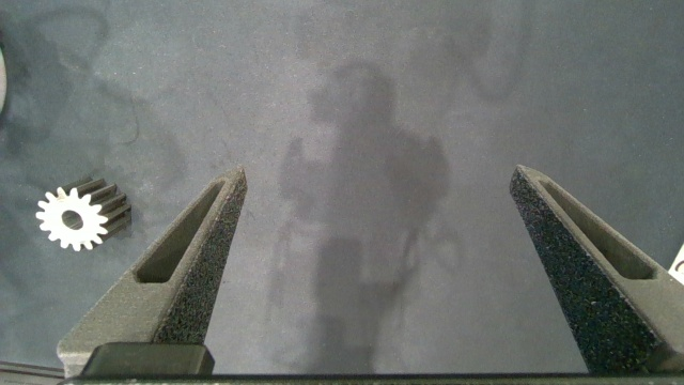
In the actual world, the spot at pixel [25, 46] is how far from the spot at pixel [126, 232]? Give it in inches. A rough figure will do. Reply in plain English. The vector from the spot at pixel [25, 46] to the spot at pixel [126, 232] has a length of 6 in.
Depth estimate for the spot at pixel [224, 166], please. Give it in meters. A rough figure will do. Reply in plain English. The spot at pixel [224, 166] has a depth from the camera of 0.27 m.
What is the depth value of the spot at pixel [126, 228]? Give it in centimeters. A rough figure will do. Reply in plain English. The range from the camera to the spot at pixel [126, 228] is 29 cm.
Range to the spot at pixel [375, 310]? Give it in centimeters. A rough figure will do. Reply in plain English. From where the picture was taken, the spot at pixel [375, 310] is about 31 cm away.
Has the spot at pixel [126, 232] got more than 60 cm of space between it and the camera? No
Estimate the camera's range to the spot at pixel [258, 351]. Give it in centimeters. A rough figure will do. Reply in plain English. In camera coordinates, the spot at pixel [258, 351] has a depth of 32 cm.
